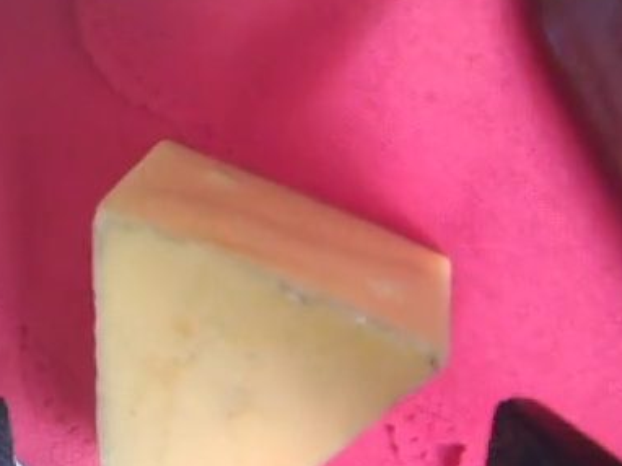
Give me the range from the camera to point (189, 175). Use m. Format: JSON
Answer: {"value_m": 0.121}
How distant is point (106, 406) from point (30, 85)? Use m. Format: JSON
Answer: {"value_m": 0.055}
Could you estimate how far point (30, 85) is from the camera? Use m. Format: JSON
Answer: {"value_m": 0.130}
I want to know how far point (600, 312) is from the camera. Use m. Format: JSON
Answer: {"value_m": 0.132}
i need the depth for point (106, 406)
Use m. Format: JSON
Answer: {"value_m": 0.114}
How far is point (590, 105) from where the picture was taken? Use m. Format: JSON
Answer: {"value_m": 0.119}
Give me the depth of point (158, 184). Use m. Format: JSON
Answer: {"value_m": 0.113}
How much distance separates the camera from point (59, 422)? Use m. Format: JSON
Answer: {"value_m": 0.148}
